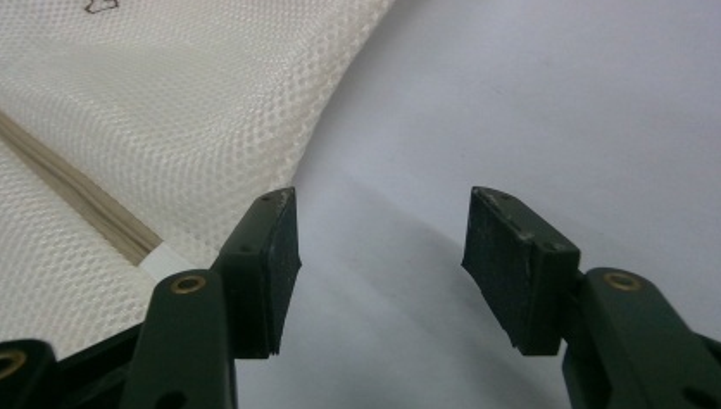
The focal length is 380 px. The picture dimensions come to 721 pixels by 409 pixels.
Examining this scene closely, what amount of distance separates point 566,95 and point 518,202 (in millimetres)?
81

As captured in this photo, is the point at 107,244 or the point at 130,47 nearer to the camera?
the point at 107,244

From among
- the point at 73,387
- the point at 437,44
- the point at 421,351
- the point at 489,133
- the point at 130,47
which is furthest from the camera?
the point at 130,47

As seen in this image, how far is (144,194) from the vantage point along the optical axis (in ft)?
0.438

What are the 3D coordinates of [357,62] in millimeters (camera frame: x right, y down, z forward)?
(-1, -66, 174)

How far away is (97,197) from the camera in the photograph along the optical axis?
0.478 feet

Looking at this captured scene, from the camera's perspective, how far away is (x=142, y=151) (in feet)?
0.469

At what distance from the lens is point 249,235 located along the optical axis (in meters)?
0.074

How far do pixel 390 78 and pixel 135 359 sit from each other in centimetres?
14.4

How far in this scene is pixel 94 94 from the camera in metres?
0.174

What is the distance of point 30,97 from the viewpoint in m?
0.182

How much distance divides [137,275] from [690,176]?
0.179m

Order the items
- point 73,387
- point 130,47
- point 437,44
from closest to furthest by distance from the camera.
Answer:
point 73,387, point 437,44, point 130,47

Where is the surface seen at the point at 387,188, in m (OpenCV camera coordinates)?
(0.010, -0.006, 0.141)

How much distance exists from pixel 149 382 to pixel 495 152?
4.94 inches

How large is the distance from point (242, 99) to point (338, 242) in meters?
0.073

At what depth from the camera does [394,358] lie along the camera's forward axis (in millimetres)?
114

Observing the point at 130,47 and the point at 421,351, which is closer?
the point at 421,351

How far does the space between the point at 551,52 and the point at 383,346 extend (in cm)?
13.3

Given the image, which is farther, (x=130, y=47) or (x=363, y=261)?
(x=130, y=47)

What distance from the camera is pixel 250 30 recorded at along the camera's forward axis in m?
0.190

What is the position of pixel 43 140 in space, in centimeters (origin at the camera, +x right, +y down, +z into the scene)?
(-14.2, -2.9, 16.8)

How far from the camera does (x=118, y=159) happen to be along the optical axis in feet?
0.474
